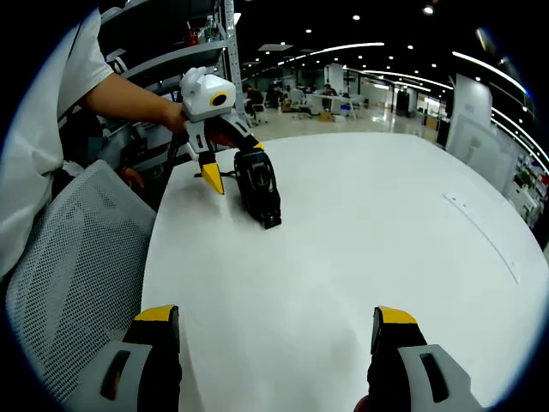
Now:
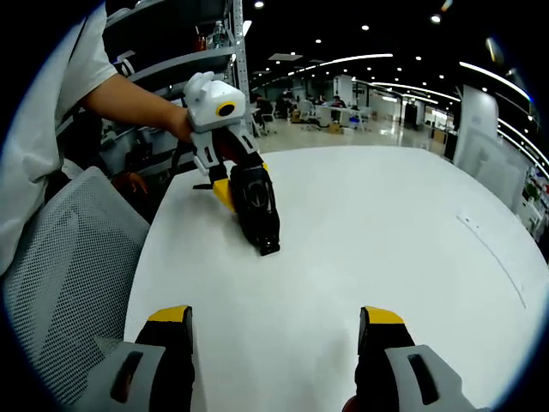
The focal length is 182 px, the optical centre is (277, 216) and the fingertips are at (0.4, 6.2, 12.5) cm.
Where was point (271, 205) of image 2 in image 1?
[272, 184]
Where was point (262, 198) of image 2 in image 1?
[265, 178]
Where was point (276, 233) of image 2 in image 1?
[277, 208]
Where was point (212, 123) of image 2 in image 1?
[206, 112]
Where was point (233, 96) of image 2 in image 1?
[225, 87]
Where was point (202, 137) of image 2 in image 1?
[195, 126]
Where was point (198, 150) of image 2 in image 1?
[190, 137]
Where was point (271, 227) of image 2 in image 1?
[273, 204]
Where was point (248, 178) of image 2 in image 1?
[251, 161]
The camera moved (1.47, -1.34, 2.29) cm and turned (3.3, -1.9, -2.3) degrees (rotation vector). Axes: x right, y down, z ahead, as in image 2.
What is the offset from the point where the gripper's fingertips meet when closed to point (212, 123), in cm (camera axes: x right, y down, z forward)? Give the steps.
Match in image 1: (206, 112)
Lens distortion: too large to triangulate
Depth by eye ≈ 22.2 cm
Right of the camera ≈ -9.3 cm
Down from the camera ≈ -13.3 cm
From the fingertips = (right, down, depth) - fingertips = (-9.3, -13.3, 22.2) - (0.4, 6.2, 12.5) = (-9.7, -19.5, 9.7) cm
If I closed now, would that point be between the fingertips? no
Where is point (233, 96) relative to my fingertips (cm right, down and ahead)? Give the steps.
Match in image 1: (225, 87)
Lens distortion: too large to triangulate
Depth by eye ≈ 19.9 cm
Right of the camera ≈ -5.9 cm
Down from the camera ≈ -16.0 cm
From the fingertips = (right, down, depth) - fingertips = (-5.9, -16.0, 19.9) - (0.4, 6.2, 12.5) = (-6.3, -22.2, 7.4) cm
If I closed now, would that point be between the fingertips? no
